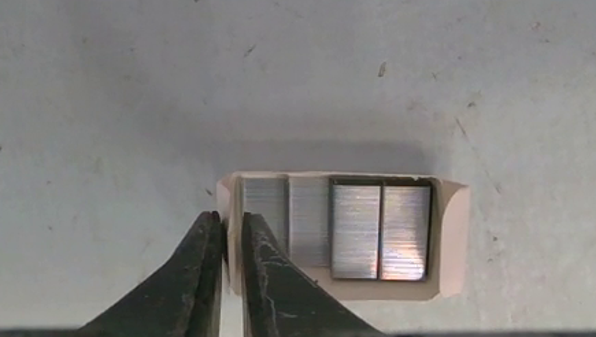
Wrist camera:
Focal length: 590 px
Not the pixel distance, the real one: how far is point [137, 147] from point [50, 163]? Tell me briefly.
Looks like 1 inch.
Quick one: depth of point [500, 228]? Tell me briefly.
Roughly 7 inches from the viewpoint.
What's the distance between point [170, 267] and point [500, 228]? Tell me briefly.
Just about 4 inches.
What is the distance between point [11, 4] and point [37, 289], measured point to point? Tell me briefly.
I'd say 3 inches.
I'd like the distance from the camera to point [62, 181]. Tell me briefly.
Roughly 7 inches from the viewpoint.
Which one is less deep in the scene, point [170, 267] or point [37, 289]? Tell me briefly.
Pretty sure it's point [170, 267].
